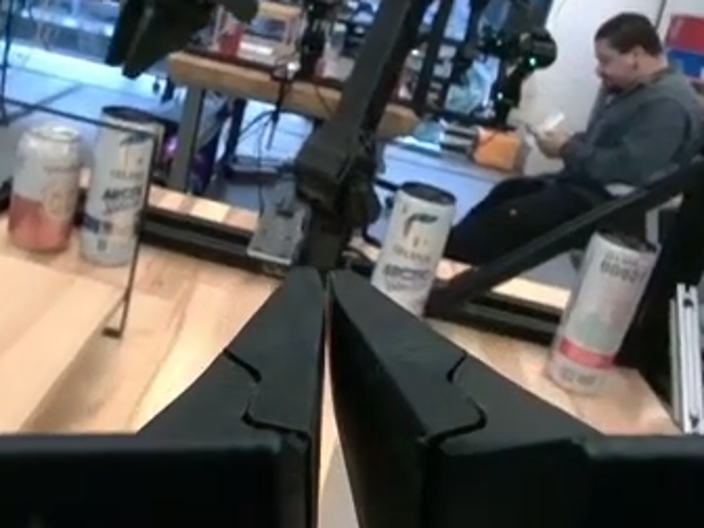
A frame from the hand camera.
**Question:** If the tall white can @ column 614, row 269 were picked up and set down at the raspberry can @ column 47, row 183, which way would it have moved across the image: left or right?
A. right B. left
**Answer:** B. left

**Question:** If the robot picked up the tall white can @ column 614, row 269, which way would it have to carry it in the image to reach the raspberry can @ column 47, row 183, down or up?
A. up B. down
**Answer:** A. up

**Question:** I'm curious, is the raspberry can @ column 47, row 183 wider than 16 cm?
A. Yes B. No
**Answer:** B. No

